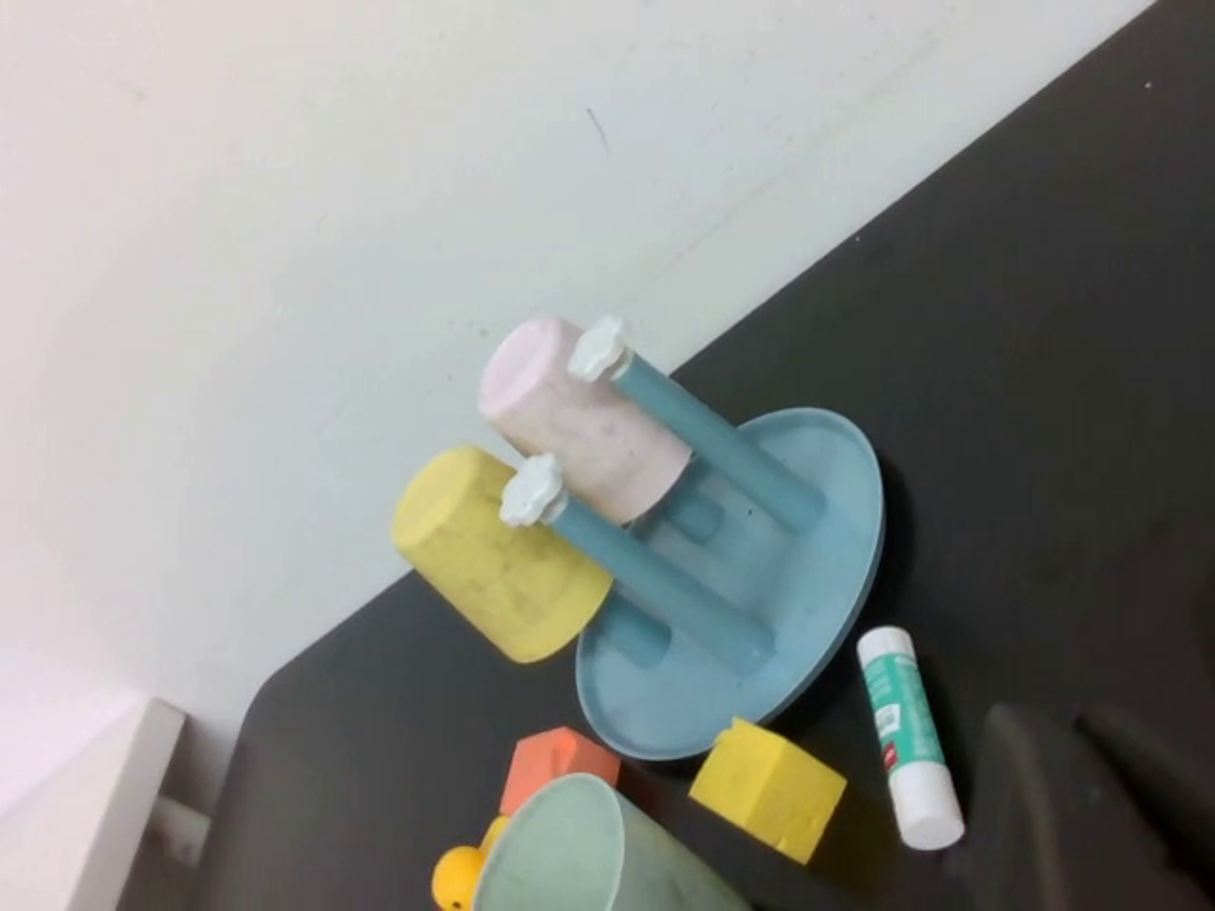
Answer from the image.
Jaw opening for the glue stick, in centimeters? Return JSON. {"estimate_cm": 1.7}
